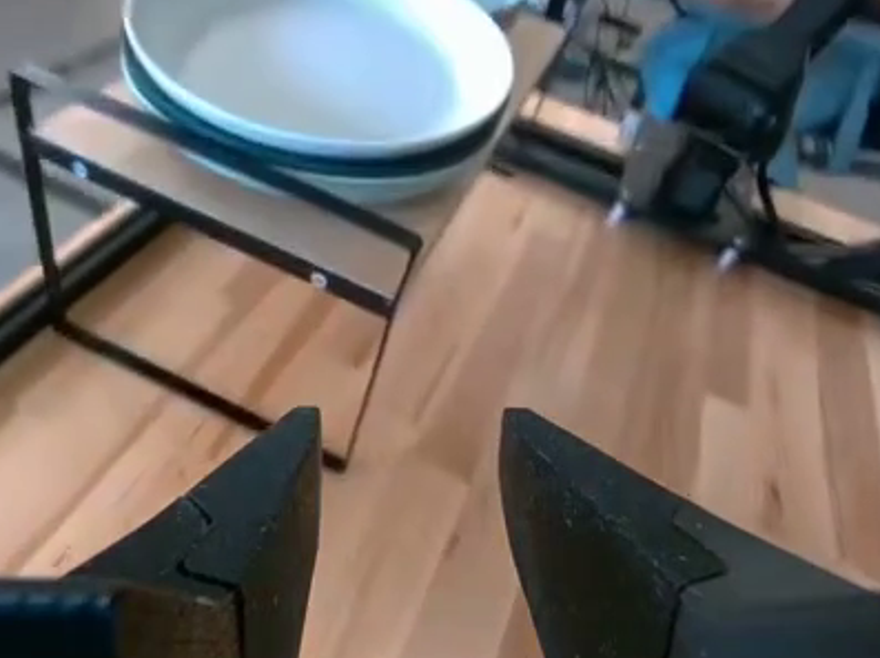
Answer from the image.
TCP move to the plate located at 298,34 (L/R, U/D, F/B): Left by 4.3 cm, up by 6.7 cm, forward by 33.0 cm
